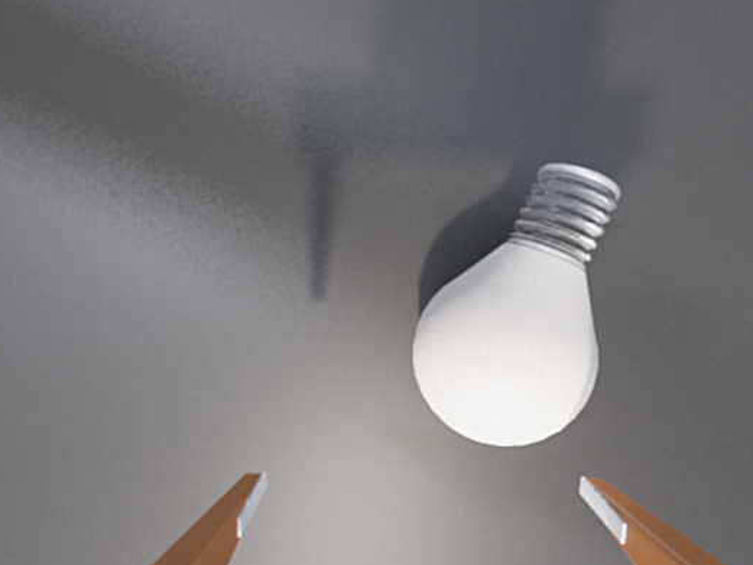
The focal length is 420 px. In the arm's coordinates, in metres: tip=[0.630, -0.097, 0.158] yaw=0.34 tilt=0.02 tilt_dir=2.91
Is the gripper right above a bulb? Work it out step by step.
Bulb: pixel (521, 320)
Going straight down, the gripper lands at: (412, 400)
Offset right in the image ≈ 0.025 m
Offset up in the image ≈ 0.040 m
Image right, in the arm's axes = (cos(yaw), sin(yaw)) = (cos(0.34), sin(0.34)) = (0.943, 0.333)
Image up, in the arm's axes = (-sin(yaw), cos(yaw)) = (-0.333, 0.943)
Move = offset right * image right + offset up * image up = 0.025 * (0.943, 0.333) + 0.040 * (-0.333, 0.943) = (0.010, 0.046) m
Goal = tip + move = (0.630, -0.097) + (0.010, 0.046) = (0.640, -0.051) m
Length of the move = sqrt(0.010^2 + 0.046^2) = 0.047 m
Lined up (within 0.02 m)? 0.047 >= 0.02, so no
